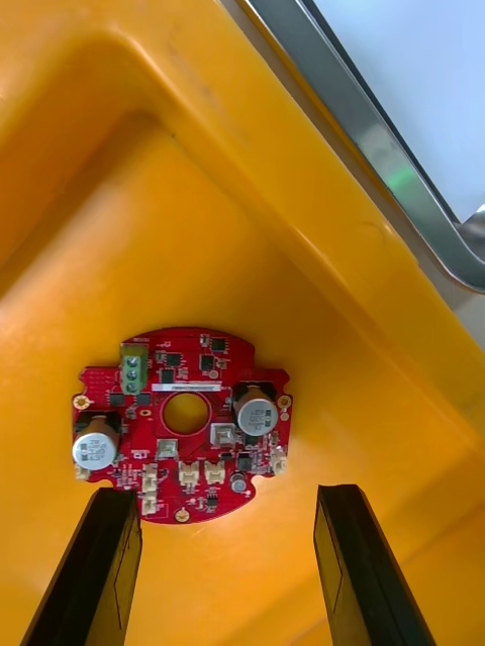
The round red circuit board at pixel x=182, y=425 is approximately 0.090 meters in width.
